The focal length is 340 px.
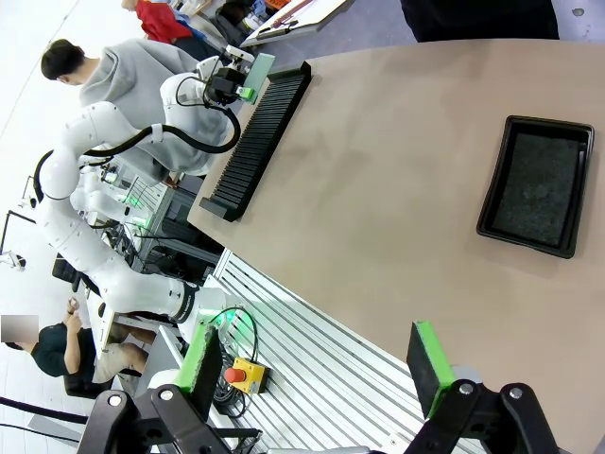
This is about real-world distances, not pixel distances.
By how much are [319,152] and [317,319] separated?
1.247ft

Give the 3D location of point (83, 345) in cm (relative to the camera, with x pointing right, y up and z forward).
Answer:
(-163.9, -83.5, 207.0)

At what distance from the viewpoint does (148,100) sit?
44.39 inches

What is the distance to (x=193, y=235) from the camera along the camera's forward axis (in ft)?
7.88

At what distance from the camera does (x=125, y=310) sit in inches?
31.20

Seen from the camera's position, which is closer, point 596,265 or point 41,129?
point 596,265

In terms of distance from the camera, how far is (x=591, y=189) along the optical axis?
32.5 cm

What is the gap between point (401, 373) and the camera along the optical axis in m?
0.59

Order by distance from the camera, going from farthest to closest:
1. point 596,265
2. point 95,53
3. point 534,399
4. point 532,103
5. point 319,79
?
point 95,53 > point 319,79 > point 532,103 > point 596,265 > point 534,399

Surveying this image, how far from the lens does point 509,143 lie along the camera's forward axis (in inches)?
16.27

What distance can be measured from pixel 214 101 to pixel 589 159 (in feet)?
2.60

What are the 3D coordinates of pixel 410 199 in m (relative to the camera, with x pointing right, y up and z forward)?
(0.174, 0.056, 0.533)

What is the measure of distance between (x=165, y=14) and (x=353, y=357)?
3.12 metres

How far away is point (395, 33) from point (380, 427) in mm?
2406

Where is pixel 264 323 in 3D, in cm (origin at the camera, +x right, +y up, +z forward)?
(-10.6, -24.2, 89.7)

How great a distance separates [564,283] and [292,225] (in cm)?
52.4

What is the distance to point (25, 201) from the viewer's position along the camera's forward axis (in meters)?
3.31

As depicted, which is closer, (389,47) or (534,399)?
(534,399)

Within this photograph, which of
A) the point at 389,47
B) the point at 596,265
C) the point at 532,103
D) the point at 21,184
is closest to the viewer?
the point at 596,265

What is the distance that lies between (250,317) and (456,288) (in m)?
0.65

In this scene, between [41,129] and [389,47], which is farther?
[41,129]

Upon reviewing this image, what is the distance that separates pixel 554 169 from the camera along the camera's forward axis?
364 mm

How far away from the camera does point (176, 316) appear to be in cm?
94.0
